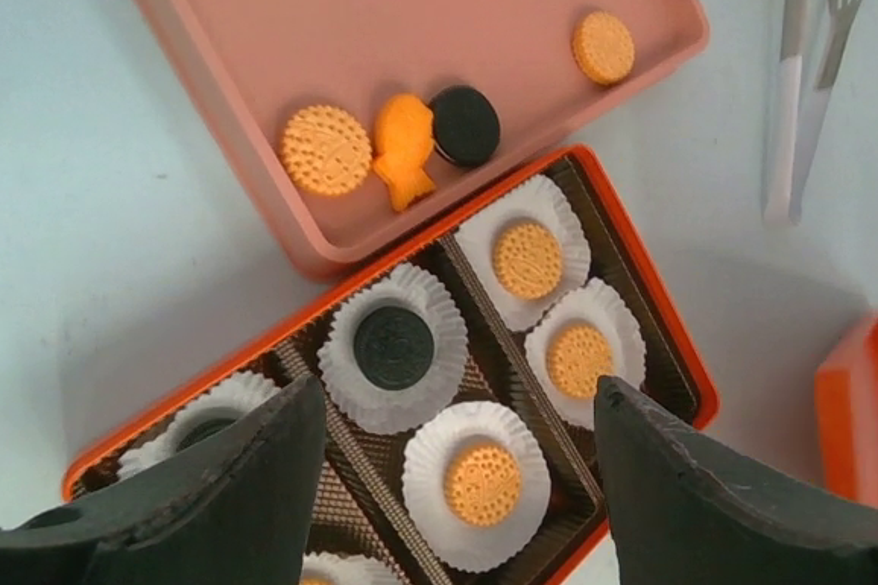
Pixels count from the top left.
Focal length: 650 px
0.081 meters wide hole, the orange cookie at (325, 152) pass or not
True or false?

True

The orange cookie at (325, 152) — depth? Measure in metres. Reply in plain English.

That's 0.339 meters.

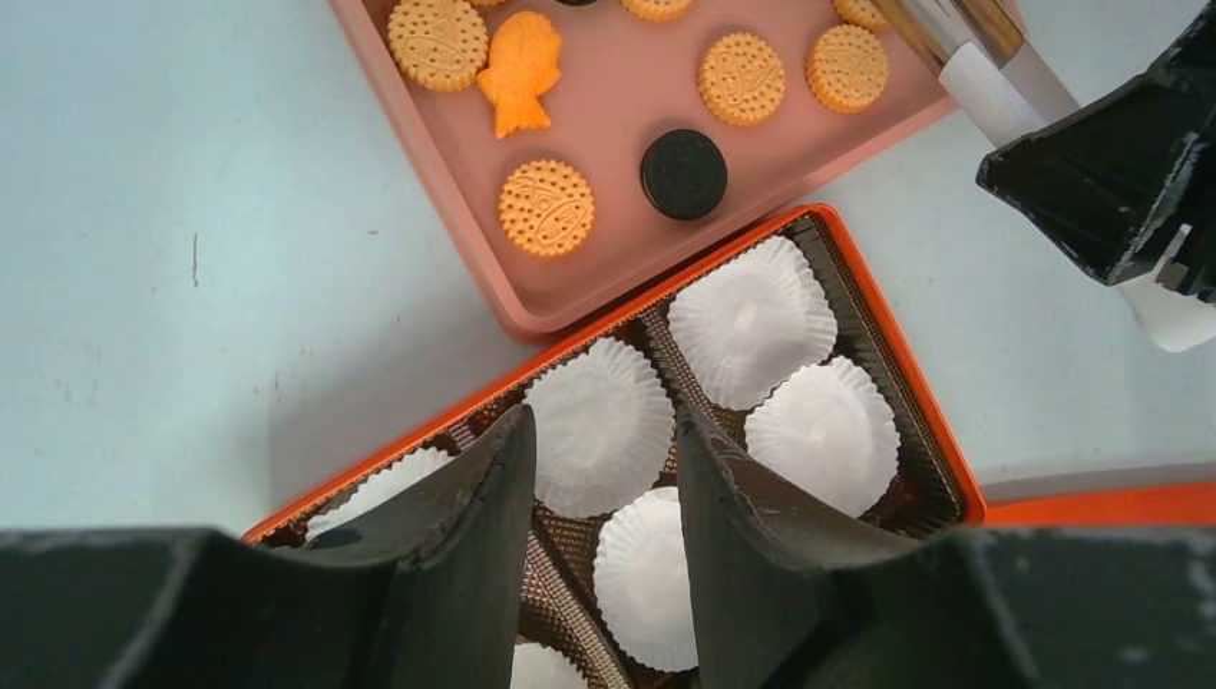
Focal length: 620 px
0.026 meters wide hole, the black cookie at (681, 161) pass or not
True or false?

False

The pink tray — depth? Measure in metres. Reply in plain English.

That's 0.325 meters.

